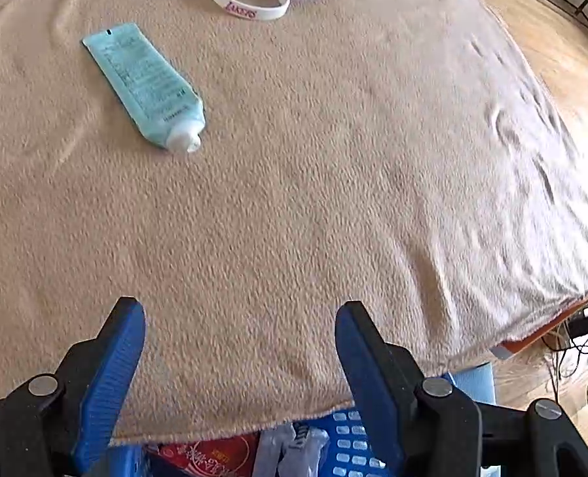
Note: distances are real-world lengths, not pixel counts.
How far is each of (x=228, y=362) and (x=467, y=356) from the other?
14.4 centimetres

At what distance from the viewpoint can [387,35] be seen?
0.311 m

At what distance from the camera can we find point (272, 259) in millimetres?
199

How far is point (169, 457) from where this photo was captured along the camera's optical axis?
1.009 feet

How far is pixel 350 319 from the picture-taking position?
111 mm

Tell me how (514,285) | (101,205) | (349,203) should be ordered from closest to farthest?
1. (101,205)
2. (349,203)
3. (514,285)

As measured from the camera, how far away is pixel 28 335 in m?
0.143

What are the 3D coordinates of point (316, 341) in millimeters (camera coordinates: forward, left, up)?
(193, -12, -50)

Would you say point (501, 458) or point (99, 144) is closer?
point (501, 458)

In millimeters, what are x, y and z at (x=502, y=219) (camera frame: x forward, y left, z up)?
(282, -162, 11)

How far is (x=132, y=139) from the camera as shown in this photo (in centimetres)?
19.0

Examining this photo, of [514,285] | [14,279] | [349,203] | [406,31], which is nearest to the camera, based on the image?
[14,279]

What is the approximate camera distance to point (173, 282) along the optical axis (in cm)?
17.7

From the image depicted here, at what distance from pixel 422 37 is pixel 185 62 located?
236 mm

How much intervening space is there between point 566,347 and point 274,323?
0.800 meters

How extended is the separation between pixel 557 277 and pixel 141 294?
320mm

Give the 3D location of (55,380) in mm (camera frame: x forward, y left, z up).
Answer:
(73, 51, -33)

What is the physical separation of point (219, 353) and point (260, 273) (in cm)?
4.4

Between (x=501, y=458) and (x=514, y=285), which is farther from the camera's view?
(x=514, y=285)

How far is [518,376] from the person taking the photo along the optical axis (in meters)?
0.643

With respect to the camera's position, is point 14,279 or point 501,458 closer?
point 501,458

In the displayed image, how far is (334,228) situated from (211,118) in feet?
0.299

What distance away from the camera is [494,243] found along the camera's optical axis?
0.270 m
